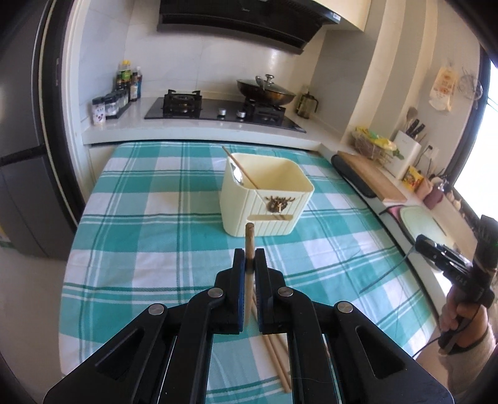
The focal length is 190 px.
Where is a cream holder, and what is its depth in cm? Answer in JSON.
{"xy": [265, 205], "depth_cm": 34.8}
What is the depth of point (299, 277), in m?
0.348
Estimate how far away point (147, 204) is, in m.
0.399
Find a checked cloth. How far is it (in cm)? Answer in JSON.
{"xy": [149, 230], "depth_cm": 34.9}
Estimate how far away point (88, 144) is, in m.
0.522
